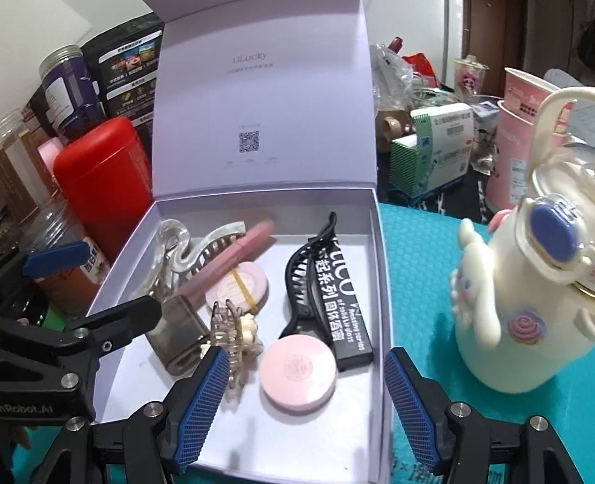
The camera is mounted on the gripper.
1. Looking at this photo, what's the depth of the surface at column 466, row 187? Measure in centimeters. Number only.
33.7
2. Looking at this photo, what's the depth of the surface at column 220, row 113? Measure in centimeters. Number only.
24.9
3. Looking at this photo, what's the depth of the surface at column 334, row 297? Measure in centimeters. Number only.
20.6
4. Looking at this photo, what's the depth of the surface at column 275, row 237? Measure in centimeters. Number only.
28.6
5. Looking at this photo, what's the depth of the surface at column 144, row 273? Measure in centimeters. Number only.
25.4
